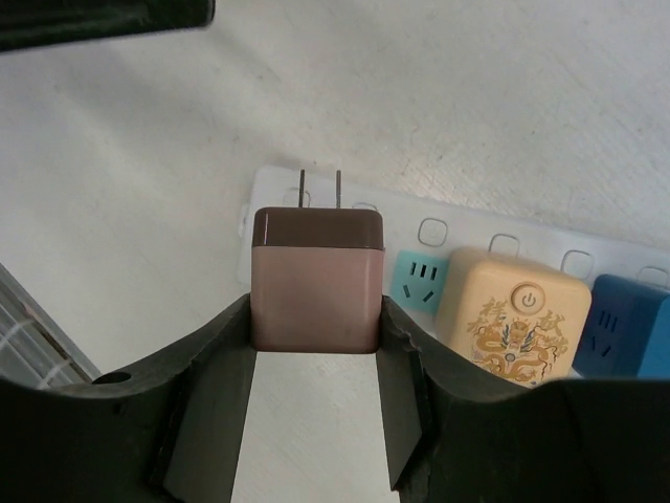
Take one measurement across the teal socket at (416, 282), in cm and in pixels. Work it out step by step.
True size ≈ 3.4 cm
Edges: (411, 309), (423, 254)
Size in the image = √((423 - 411)² + (309 - 254)²) = 56 px
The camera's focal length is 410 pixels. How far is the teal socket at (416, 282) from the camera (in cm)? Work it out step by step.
Depth = focal length × true size / size in the image = 410 × 3.4 / 56 = 24.9 cm
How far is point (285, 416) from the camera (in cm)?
30.0
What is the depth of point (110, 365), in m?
0.317
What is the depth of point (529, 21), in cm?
25.1
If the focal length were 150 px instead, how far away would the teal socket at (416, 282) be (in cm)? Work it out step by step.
Depth = focal length × true size / size in the image = 150 × 3.4 / 56 = 9.1 cm
